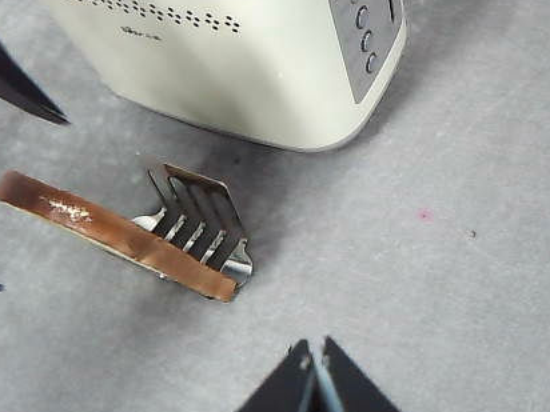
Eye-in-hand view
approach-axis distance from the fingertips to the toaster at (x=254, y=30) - 25.2 centimetres.
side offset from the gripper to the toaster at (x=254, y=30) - 3.5 centimetres left.
